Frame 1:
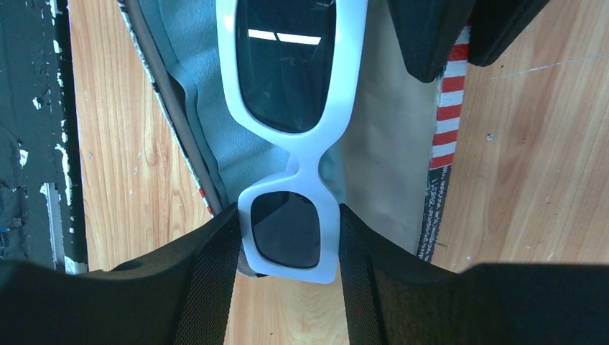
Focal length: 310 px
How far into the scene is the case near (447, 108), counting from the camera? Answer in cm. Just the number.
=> 8
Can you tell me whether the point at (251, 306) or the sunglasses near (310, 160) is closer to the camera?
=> sunglasses near (310, 160)
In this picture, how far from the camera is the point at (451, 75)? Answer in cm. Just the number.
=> 8
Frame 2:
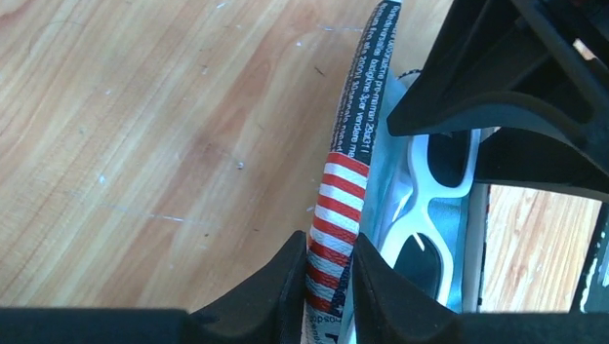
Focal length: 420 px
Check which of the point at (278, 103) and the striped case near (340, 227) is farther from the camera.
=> point at (278, 103)
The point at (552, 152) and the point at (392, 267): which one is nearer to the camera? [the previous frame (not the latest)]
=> point at (392, 267)
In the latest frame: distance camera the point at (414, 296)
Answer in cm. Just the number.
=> 9
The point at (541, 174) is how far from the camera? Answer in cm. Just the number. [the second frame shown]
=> 17
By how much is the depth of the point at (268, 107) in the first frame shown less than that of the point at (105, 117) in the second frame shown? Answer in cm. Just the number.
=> 7
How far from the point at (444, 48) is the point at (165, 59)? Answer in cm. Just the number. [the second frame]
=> 12
